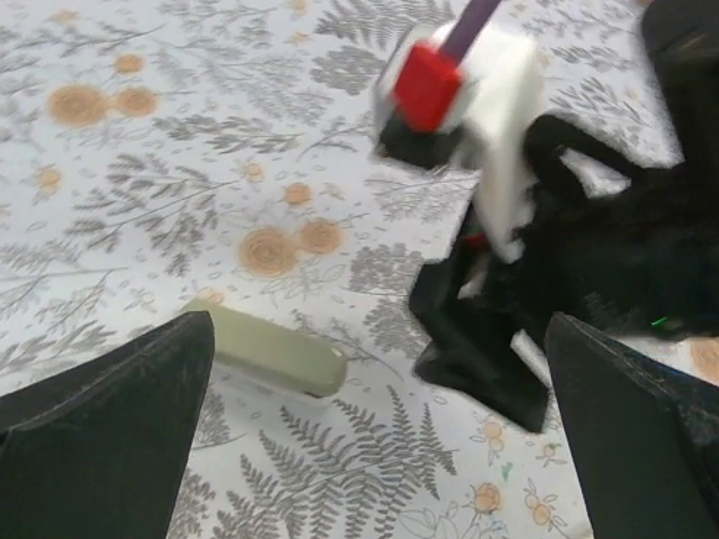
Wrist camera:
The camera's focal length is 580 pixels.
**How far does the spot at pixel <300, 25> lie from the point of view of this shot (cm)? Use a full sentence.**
From where the picture was taken, the spot at pixel <300, 25> is about 51.6 cm away.

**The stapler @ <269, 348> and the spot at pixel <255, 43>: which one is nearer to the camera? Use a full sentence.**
Of the stapler @ <269, 348> and the spot at pixel <255, 43>, the one in front from the camera's view is the stapler @ <269, 348>.

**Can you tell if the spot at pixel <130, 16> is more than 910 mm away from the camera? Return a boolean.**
False

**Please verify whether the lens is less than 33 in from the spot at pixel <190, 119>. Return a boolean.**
True

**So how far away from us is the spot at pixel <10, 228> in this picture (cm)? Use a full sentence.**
Relative to the camera, the spot at pixel <10, 228> sits at a depth of 37.9 cm.

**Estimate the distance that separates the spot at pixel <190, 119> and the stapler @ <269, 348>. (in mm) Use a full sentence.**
The distance separating the spot at pixel <190, 119> and the stapler @ <269, 348> is roughly 210 mm.

